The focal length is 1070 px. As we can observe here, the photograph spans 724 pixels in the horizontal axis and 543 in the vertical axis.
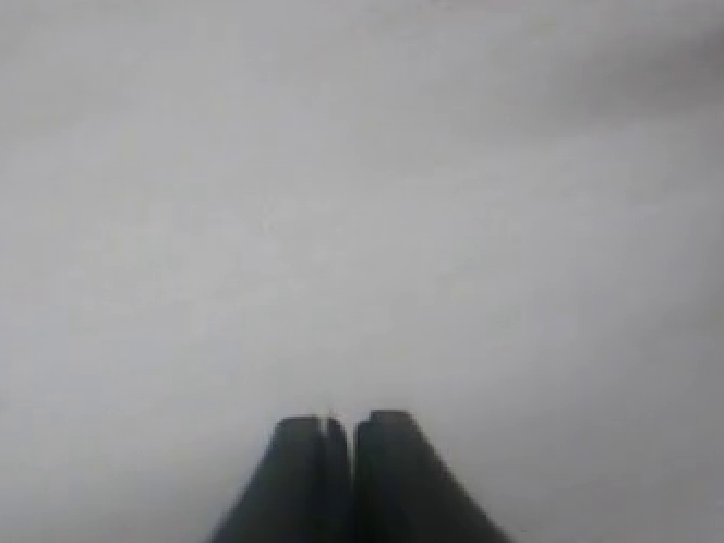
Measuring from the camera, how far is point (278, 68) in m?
0.273

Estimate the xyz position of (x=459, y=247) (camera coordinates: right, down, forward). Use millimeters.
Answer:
(24, -6, 270)

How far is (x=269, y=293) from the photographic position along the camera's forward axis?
26.5 centimetres

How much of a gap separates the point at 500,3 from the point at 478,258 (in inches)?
2.64

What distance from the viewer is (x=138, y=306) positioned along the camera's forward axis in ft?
0.862

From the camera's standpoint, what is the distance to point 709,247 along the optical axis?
0.275 m

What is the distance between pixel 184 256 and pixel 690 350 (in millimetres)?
128

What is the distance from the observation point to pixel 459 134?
0.898ft

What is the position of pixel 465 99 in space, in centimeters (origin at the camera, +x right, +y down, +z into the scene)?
(2.7, -4.4, 27.5)

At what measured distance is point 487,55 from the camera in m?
0.277

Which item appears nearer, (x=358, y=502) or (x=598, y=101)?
(x=358, y=502)

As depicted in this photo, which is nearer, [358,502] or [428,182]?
[358,502]

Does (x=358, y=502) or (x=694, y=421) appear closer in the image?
(x=358, y=502)

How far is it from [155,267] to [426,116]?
0.078 meters

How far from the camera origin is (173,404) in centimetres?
26.0

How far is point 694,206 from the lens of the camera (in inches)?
10.86

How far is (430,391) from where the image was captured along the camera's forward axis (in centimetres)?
26.5

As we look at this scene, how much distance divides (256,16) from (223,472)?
115 millimetres

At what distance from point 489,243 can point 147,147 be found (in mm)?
89

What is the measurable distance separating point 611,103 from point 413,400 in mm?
92

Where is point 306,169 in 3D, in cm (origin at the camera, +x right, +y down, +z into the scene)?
(-1.4, -2.6, 27.0)
